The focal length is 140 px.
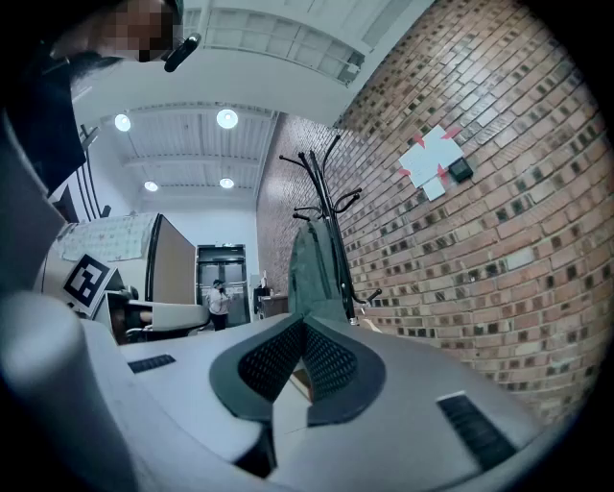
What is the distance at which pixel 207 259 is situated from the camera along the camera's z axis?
13.126ft

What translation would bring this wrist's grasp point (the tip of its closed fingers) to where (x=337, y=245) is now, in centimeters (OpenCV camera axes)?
(12.0, -4.5, 39.3)

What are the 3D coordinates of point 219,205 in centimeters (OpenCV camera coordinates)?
(-300.0, -133.3, 457.6)

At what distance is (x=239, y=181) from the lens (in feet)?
15.520

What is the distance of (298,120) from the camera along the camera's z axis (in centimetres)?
185.9

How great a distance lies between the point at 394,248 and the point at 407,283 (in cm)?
20.7

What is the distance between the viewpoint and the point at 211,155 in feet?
11.583

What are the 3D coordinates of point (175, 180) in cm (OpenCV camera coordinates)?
(-430.2, -209.0, 362.9)

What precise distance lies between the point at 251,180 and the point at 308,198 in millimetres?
4133

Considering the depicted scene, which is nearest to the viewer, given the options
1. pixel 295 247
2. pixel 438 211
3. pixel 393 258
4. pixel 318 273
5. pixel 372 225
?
pixel 318 273

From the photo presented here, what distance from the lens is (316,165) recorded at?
61.6 cm

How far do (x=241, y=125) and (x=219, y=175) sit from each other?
1.882 m

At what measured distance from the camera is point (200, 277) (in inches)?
147.80

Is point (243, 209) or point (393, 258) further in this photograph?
point (243, 209)

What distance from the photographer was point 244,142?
3526 mm

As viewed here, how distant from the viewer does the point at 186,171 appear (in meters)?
3.580

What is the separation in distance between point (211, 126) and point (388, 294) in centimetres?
484.0

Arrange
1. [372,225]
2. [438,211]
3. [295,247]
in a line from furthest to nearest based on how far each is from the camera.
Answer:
[372,225]
[438,211]
[295,247]

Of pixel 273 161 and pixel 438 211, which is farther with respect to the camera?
pixel 273 161

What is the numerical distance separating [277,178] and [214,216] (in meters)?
2.998

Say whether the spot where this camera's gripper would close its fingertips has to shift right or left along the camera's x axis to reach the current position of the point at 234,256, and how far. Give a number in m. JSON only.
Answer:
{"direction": "left", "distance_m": 2.290}

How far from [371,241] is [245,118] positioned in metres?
4.234

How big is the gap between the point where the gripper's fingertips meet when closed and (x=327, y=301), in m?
0.197

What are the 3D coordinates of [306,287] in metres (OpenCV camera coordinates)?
(0.004, 0.101, 0.320)

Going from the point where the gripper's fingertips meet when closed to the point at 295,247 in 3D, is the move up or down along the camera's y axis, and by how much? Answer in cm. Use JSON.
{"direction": "up", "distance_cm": 4.2}

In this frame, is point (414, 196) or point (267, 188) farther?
point (267, 188)

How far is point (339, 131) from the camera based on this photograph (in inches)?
43.33
